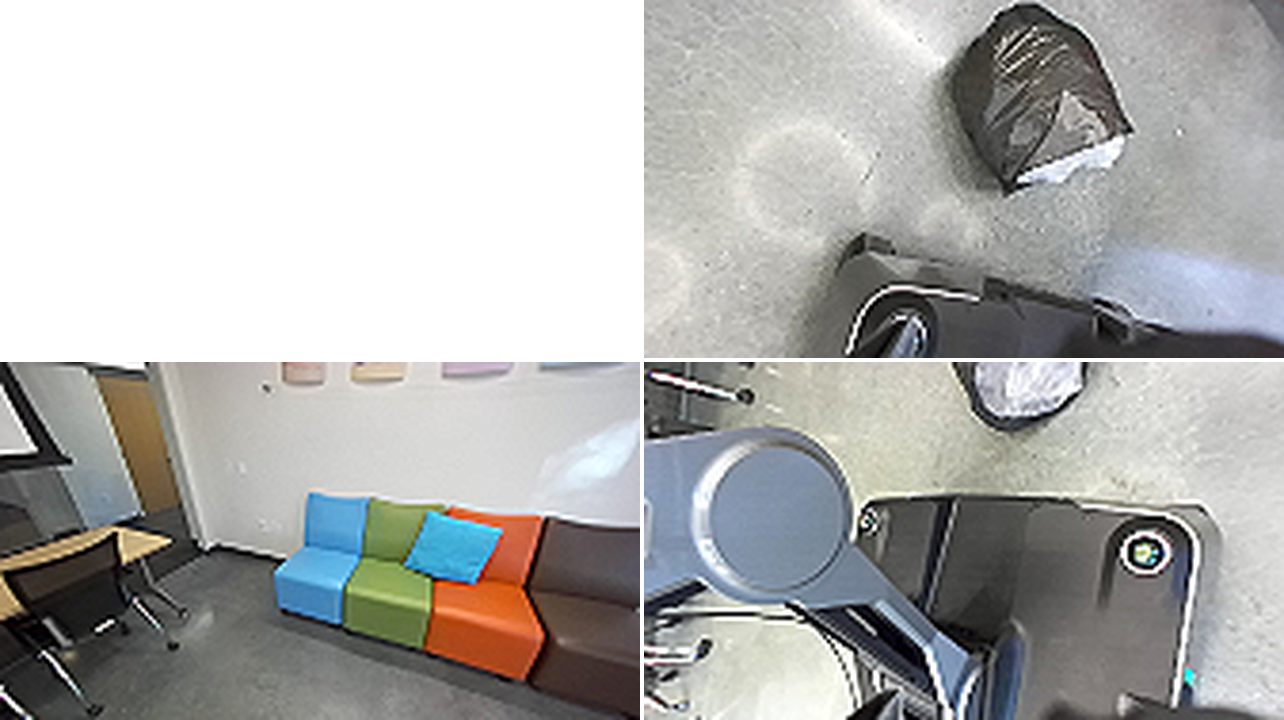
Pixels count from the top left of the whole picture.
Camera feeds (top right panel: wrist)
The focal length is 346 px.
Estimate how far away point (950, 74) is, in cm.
75.1
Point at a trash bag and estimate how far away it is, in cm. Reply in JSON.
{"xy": [1038, 100], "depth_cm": 58.7}
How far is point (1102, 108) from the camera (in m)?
0.595
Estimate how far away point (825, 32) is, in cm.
65.3
